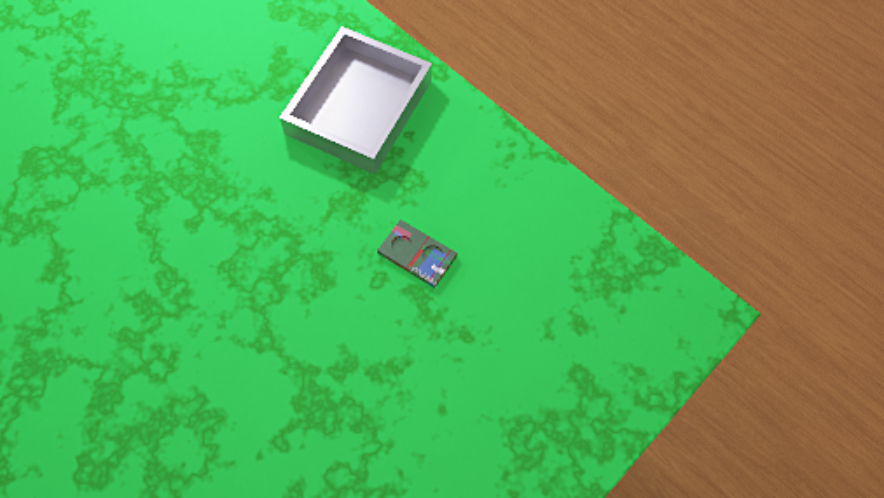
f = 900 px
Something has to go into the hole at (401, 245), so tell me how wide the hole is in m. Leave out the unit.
0.023

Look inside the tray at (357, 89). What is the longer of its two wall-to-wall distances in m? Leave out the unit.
0.130

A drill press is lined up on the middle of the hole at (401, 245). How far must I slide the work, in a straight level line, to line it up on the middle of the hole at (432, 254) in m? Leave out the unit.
0.036

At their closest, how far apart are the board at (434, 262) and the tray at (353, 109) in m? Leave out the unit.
0.068

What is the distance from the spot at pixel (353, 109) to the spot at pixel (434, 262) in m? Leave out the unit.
0.220

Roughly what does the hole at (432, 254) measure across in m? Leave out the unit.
0.023

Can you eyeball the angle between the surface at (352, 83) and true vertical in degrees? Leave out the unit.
90

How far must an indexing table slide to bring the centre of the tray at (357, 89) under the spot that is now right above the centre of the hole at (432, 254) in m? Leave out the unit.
0.217

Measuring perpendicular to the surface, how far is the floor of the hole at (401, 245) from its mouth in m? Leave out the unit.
0.003

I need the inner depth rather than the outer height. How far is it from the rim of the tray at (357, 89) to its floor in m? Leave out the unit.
0.028

